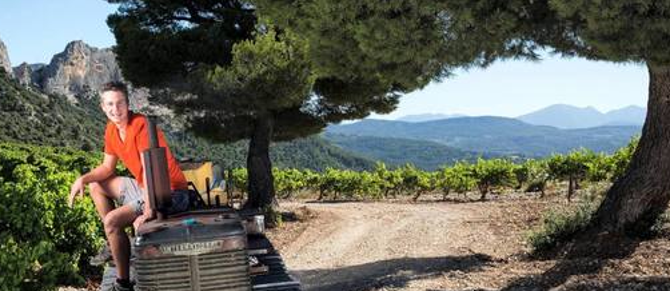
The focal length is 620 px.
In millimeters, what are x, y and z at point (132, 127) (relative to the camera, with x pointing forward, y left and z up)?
(4874, 1601, 143)

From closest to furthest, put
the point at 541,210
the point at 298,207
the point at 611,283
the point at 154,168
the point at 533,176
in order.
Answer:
the point at 154,168 → the point at 611,283 → the point at 541,210 → the point at 298,207 → the point at 533,176

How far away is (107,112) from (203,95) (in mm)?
11999

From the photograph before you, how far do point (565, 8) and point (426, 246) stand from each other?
7874 mm

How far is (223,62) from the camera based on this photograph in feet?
55.6

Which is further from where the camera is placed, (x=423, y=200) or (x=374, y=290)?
(x=423, y=200)

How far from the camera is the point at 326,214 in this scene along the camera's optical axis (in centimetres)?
2111

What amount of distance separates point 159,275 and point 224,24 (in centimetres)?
1443

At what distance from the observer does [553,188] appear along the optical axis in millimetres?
26556

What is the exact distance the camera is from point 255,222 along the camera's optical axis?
230 inches

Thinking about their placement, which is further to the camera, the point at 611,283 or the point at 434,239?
the point at 434,239

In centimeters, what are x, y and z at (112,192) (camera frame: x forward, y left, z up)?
(522, 189, -40)

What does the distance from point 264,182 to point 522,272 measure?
1143cm

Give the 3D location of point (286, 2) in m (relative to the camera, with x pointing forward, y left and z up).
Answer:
(8.33, 0.66, 1.92)

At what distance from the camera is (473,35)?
23.9 ft

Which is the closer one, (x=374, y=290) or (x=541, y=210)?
(x=374, y=290)

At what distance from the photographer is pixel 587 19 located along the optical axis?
6.27 meters

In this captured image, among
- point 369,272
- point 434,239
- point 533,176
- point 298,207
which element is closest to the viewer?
point 369,272

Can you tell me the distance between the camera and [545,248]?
9947 millimetres

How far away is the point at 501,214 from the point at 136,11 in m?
12.3

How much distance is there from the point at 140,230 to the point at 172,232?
25cm

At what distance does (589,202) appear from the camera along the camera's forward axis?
10687 mm

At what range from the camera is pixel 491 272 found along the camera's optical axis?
30.4 feet
